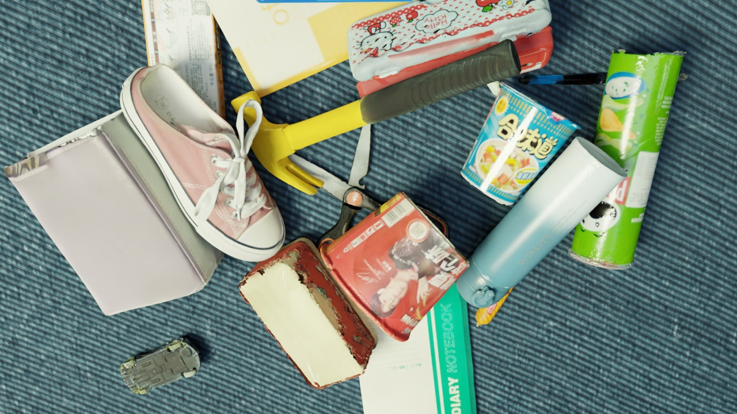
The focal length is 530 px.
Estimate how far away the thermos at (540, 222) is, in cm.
58.3
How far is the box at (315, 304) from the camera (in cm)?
61.8
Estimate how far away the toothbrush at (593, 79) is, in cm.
59.8
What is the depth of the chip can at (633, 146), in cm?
58.4
